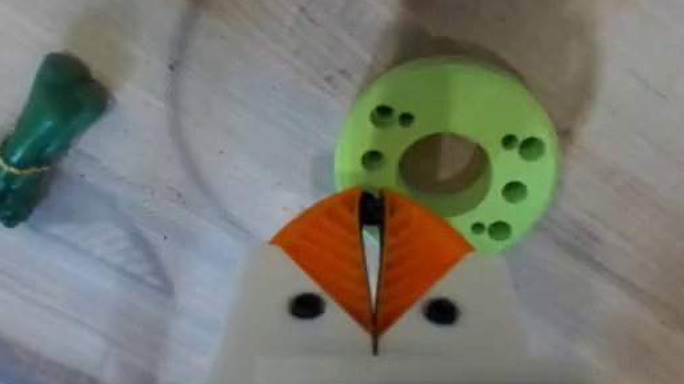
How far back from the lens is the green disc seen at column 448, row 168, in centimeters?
20.7 cm
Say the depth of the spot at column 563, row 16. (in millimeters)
176 mm
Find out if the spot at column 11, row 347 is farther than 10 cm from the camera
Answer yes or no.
yes
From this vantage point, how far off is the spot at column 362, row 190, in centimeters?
19.0 cm
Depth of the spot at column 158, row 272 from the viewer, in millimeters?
262 mm
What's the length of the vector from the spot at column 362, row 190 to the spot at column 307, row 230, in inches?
1.2 in
